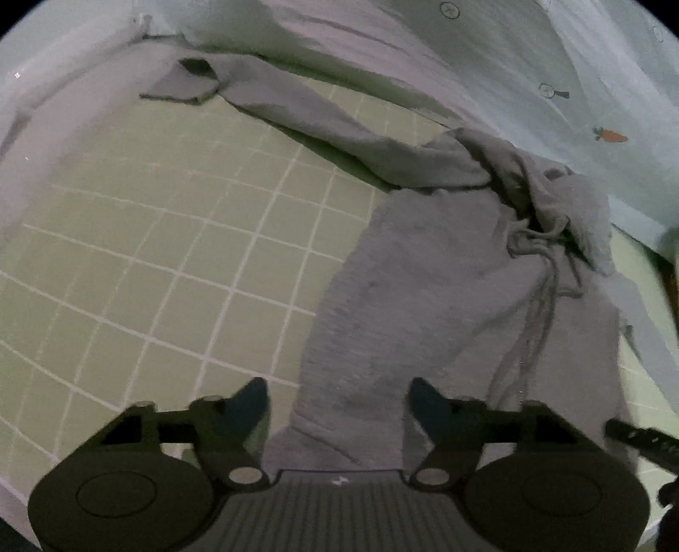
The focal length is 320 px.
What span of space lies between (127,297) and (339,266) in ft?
0.56

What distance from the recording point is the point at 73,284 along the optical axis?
190mm

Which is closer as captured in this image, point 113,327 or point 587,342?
point 113,327

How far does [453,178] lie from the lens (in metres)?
0.29

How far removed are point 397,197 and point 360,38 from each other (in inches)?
9.85

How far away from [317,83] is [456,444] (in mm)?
477

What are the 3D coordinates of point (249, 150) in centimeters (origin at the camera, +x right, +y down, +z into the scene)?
(-9.5, -15.8, 29.5)

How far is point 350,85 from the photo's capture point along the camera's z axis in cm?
36.6

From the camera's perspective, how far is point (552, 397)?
0.22 m

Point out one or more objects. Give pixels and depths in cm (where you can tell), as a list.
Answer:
- pale sheet (530,55)
- green mat (169,237): 23.1 cm

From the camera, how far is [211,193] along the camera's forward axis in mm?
259

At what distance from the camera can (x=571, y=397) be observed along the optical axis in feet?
0.73

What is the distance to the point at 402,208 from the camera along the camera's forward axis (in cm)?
27.1

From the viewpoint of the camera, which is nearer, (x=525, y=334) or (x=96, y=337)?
(x=96, y=337)

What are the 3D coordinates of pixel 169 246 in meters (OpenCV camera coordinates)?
(-0.140, -0.045, 0.228)

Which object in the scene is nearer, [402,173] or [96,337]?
[96,337]

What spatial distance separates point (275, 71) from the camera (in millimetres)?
329

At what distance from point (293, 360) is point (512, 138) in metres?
0.47
